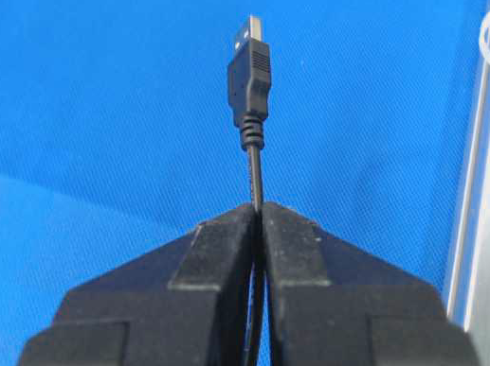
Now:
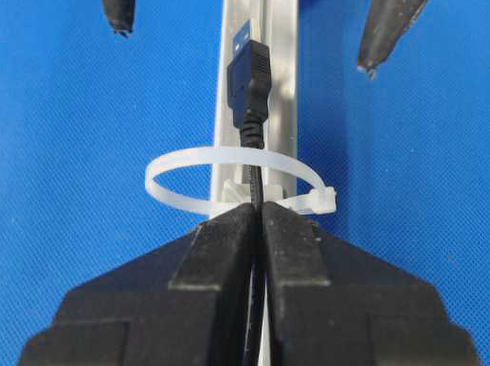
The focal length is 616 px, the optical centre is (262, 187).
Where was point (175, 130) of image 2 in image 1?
[447, 16]
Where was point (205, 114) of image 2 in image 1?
[474, 8]
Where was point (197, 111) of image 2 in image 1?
[467, 4]
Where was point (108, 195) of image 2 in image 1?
[384, 58]
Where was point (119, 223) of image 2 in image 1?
[392, 83]
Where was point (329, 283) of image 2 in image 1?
on the gripper
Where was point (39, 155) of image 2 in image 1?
[326, 14]
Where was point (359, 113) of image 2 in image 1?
out of view
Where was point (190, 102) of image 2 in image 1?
out of view
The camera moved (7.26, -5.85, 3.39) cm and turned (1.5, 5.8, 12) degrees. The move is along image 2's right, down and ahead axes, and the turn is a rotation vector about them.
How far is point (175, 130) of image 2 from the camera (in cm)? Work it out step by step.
Match in image 1: (447, 16)
Lens distortion: small
Corrected for the turn = (447, 16) rotated by (-1.5, -5.8, -12) degrees = (344, 9)
Parallax in x = 344 - 175 = 169 px
Pixels from centre = 344 - 262 = 82 px
Depth = (focal length × move right - pixels from centre × move ahead) / parallax = (616 × 7.26 - 82 × 3.39) / 169 = (4472.16 - 277.98) / 169 = 4194.18 / 169 = 24.8 cm
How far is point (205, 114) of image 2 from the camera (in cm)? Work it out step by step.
Match in image 1: (474, 8)
Lens distortion: small
Corrected for the turn = (474, 8) rotated by (-1.5, -5.8, -12) degrees = (367, -3)
Parallax in x = 367 - 205 = 162 px
Pixels from centre = 367 - 262 = 105 px
Depth = (focal length × move right - pixels from centre × move ahead) / parallax = (616 × 7.26 - 105 × 3.39) / 162 = (4472.16 - 355.95) / 162 = 4116.21 / 162 = 25.4 cm
